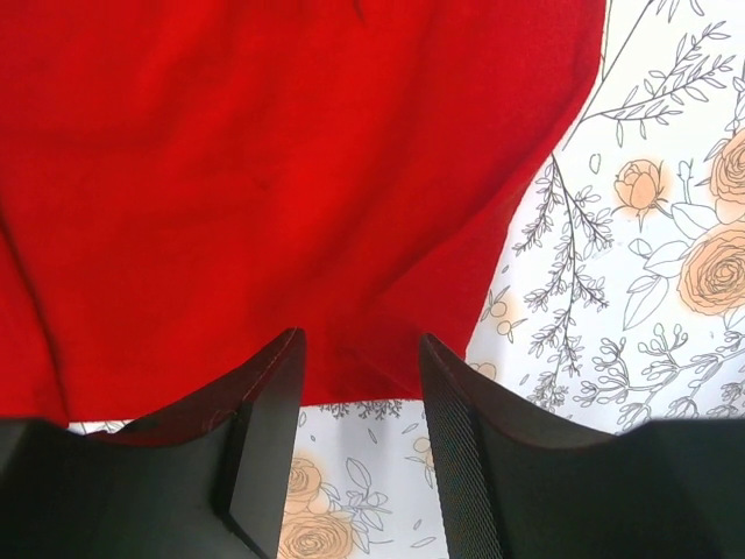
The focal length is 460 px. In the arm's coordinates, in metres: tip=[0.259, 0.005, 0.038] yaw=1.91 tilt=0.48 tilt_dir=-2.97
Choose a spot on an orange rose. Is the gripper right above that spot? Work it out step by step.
Orange rose: at (712, 276)
Going straight down, the gripper lands at: (354, 303)
Error right in the picture ≈ 0.144 m
Error up in the picture ≈ 0.008 m
Picture right, in the arm's axes = (cos(yaw), sin(yaw)) = (cos(1.91), sin(1.91)) = (-0.333, 0.943)
Picture up, in the arm's axes = (-sin(yaw), cos(yaw)) = (-0.943, -0.333)
Move = error right × picture right + error up × picture up = 0.144 × (-0.333, 0.943) + 0.008 × (-0.943, -0.333) = (-0.055, 0.133) m
New position = tip + move = (0.259, 0.005) + (-0.055, 0.133) = (0.204, 0.138) m
Distance to move = √((-0.055)² + 0.133²) = 0.144 m
Lined up (within 0.02 m)? 0.144 ≥ 0.02, so no
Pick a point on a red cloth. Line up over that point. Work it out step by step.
Red cloth: at (228, 174)
Going straight down, the gripper lands at: (354, 303)
Error right in the picture ≈ -0.042 m
Error up in the picture ≈ 0.049 m
Picture right, in the arm's axes = (cos(yaw), sin(yaw)) = (cos(1.91), sin(1.91)) = (-0.333, 0.943)
Picture up, in the arm's axes = (-sin(yaw), cos(yaw)) = (-0.943, -0.333)
Move = error right × picture right + error up × picture up = -0.042 × (-0.333, 0.943) + 0.049 × (-0.943, -0.333) = (-0.032, -0.056) m
New position = tip + move = (0.259, 0.005) + (-0.032, -0.056) = (0.227, -0.051) m
Distance to move = √((-0.032)² + (-0.056)²) = 0.064 m
Lined up to begin with (within 0.02 m)? 0.064 ≥ 0.02, so no
